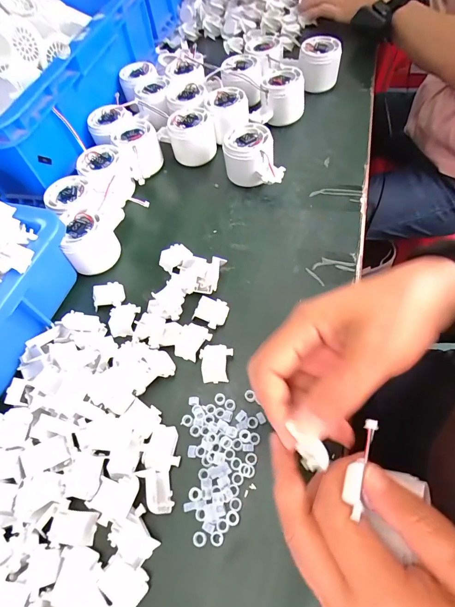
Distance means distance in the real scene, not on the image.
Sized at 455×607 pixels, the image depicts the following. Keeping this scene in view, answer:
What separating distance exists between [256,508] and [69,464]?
0.150 m

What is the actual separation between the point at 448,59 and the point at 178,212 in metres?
0.448

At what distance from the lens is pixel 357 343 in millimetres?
180

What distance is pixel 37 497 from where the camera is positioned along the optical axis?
25.4 cm

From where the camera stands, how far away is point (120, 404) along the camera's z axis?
289mm

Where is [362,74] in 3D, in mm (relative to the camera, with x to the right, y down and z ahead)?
(207, -352, 523)

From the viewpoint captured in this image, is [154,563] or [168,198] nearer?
[154,563]

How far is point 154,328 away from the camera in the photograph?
0.328 metres

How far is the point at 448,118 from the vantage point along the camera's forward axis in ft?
1.980

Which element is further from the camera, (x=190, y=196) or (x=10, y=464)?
(x=190, y=196)

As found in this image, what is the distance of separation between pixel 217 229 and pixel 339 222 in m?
0.137

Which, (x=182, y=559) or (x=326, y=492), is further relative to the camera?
(x=182, y=559)

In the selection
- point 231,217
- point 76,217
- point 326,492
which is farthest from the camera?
point 231,217

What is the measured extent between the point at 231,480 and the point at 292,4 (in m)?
0.825

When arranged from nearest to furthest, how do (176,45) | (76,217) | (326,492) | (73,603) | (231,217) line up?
(326,492) < (73,603) < (76,217) < (231,217) < (176,45)

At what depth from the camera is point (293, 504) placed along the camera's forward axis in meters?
0.189

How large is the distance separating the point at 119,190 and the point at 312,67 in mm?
326

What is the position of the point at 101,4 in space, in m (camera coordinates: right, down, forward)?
(-0.207, -0.491, 0.560)

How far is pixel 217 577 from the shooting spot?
0.228 m

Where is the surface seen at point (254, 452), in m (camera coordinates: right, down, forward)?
(0.021, 0.115, 0.262)

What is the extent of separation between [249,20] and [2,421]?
0.732 m

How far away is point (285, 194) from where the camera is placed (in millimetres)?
409

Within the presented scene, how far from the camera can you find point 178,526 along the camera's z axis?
243mm
